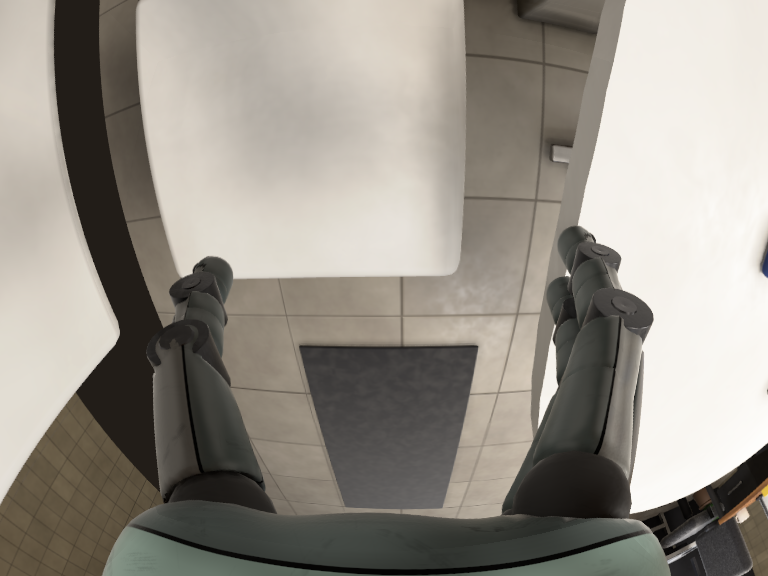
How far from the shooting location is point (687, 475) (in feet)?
1.161

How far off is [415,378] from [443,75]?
1072 millimetres

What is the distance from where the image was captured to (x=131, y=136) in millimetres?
810

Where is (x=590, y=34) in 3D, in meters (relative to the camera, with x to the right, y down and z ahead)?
(0.579, -0.710, 0.619)

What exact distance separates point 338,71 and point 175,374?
39.6 cm

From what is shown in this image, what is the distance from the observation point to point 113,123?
2.561 ft

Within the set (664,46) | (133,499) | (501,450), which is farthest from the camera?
(133,499)

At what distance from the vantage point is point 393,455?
1.515 meters

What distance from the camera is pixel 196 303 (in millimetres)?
95

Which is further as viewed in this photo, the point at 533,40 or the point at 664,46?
the point at 533,40

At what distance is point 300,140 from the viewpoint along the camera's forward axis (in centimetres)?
38.9

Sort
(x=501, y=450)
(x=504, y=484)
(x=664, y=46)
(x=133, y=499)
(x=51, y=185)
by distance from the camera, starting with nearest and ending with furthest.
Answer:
(x=664, y=46) < (x=51, y=185) < (x=501, y=450) < (x=504, y=484) < (x=133, y=499)

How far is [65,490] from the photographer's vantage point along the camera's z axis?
126.3cm

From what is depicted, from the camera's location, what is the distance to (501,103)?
76.0 cm

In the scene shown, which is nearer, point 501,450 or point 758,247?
point 758,247

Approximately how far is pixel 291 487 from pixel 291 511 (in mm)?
481

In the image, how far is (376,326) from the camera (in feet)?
3.726

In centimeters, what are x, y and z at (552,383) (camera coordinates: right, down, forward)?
(12.6, 7.1, 22.2)

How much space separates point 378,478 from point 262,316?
45.46 inches

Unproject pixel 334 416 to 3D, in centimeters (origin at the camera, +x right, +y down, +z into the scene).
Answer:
(-21.5, 55.9, 137.3)

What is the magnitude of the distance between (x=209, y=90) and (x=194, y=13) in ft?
0.406

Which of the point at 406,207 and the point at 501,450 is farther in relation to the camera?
the point at 501,450

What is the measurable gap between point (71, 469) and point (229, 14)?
2.841 metres
